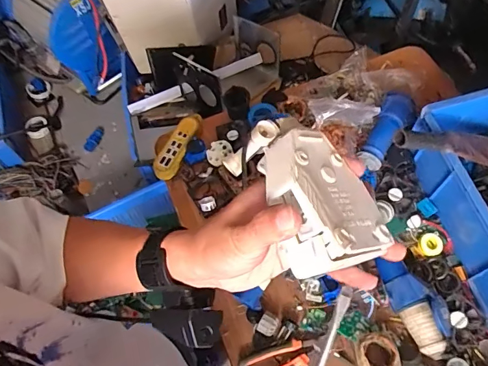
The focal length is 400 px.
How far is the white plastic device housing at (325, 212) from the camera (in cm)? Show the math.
Edge pixels: (303, 128), (343, 268)
Actual span ≈ 9.5 cm
Apparent span = √((343 − 303)² + (268 − 128)²) = 146 px
Distance from the camera = focal length × actual span / apparent span = 400 × 9.5 / 146 = 26.0 cm
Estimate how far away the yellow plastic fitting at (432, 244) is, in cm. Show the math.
Edge pixels: (419, 244), (443, 244)
Actual span ≈ 5.2 cm
Apparent span = 443 − 419 = 24 px
Distance from the camera = focal length × actual span / apparent span = 400 × 5.2 / 24 = 86.7 cm
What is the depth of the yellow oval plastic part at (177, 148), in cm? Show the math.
Edge pixels: (195, 114), (162, 180)
Actual span ≈ 18.5 cm
Apparent span = √((195 − 162)² + (180 − 114)²) = 74 px
Distance from the camera = focal length × actual span / apparent span = 400 × 18.5 / 74 = 100.0 cm
